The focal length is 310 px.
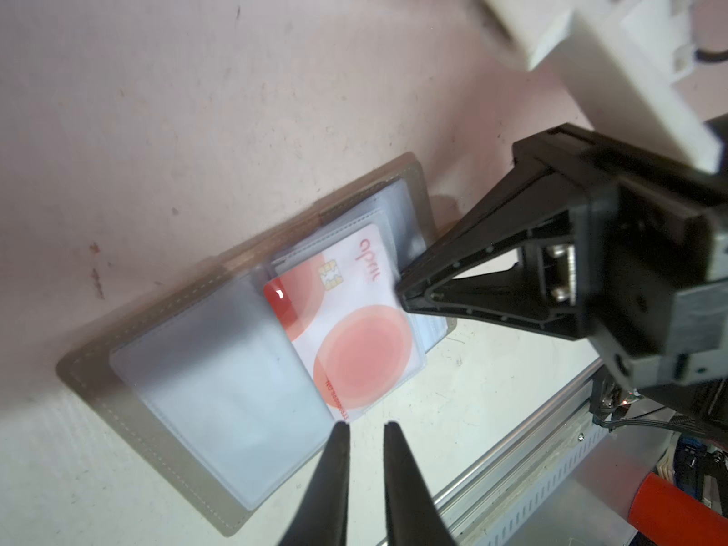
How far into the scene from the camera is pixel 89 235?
9.7 centimetres

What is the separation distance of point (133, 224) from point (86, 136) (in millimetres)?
26

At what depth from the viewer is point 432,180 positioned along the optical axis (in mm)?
161

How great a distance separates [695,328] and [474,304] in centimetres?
6.9

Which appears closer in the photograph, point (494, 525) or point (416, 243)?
point (416, 243)

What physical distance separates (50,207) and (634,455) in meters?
0.757

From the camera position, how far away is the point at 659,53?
92 millimetres

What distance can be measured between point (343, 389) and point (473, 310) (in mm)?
73

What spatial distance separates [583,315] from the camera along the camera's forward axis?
0.124m

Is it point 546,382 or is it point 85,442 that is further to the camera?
point 546,382

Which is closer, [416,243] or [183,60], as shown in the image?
[183,60]

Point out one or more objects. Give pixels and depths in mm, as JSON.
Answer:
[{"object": "open card holder", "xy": [87, 378], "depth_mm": 107}, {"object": "red-circle credit card", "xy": [352, 331], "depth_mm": 148}, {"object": "sleeve", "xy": [399, 226], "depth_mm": 149}, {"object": "table", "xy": [164, 118], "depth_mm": 99}]

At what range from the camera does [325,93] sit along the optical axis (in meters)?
0.121

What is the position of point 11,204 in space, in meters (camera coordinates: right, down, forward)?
(-0.100, -0.018, 0.087)

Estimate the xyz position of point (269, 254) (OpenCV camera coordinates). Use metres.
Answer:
(-0.038, -0.007, 0.124)

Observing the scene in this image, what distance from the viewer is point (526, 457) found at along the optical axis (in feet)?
1.000

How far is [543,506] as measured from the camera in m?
0.352

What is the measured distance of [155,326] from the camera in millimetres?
113
